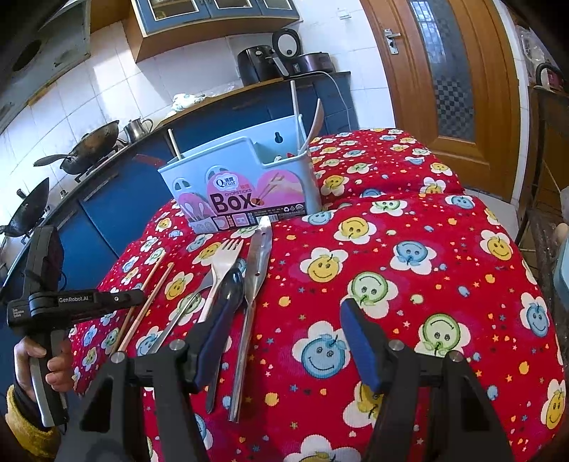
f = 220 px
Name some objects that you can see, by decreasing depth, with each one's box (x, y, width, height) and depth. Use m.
- metal kettle: [124, 118, 29, 26], 0.785 m
- blue wall cabinet: [80, 157, 92, 99], 0.576 m
- metal butter knife: [229, 216, 43, 206], 0.211 m
- white fork: [197, 239, 46, 84], 0.209 m
- light blue plastic box: [158, 116, 163, 117], 0.202 m

